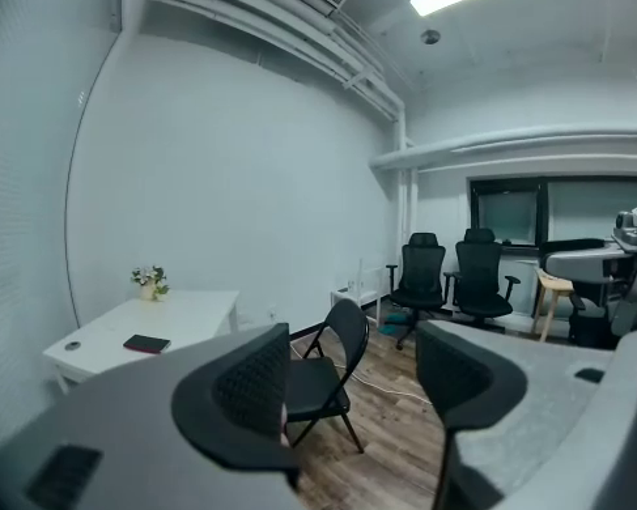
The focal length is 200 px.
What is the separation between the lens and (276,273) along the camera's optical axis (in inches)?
71.80

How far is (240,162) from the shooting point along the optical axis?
58.41 inches

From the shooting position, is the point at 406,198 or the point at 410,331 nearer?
the point at 410,331

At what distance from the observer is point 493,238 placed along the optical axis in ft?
5.435

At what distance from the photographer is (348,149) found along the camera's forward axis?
216.6 centimetres

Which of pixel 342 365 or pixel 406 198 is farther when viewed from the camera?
pixel 406 198

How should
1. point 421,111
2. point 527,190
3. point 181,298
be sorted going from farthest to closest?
point 421,111 → point 527,190 → point 181,298

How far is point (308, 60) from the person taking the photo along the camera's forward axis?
136.9cm

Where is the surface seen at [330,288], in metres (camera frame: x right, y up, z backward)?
(0.128, -0.381, -2.242)

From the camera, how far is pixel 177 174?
48.48 inches

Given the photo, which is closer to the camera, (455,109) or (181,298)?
(181,298)

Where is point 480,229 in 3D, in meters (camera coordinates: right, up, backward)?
(1.811, 0.250, -1.747)

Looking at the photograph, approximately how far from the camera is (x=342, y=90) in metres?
1.979

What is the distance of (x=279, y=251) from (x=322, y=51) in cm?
198.3

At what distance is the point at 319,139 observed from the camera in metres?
1.898

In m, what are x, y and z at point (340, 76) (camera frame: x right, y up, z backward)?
(0.163, 1.877, -1.586)

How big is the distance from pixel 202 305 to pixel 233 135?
4.246ft

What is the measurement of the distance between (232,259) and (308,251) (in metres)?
0.733

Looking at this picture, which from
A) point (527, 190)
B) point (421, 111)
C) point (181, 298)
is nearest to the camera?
point (181, 298)

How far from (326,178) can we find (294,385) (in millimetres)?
1853

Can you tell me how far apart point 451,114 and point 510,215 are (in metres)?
1.554

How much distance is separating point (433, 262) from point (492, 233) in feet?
2.512

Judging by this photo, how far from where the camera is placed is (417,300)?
1.696 m
